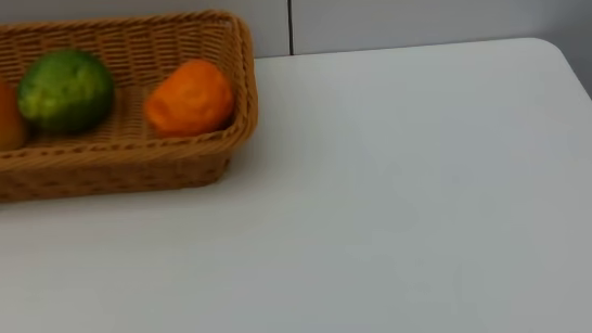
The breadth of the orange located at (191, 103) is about 7.2 centimetres.
